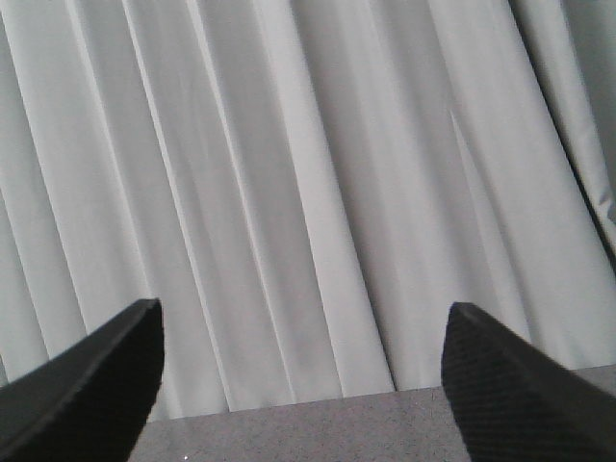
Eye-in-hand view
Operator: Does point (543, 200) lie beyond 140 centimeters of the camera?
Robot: Nope
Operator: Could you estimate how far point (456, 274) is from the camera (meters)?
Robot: About 0.793 meters from the camera.
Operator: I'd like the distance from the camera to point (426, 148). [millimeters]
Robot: 726 millimeters.
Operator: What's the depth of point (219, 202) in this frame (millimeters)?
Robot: The camera is 871 millimeters from point (219, 202).
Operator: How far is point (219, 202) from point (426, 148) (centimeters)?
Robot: About 38.0 centimeters apart.
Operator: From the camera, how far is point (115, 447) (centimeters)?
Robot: About 9.0 centimeters from the camera.
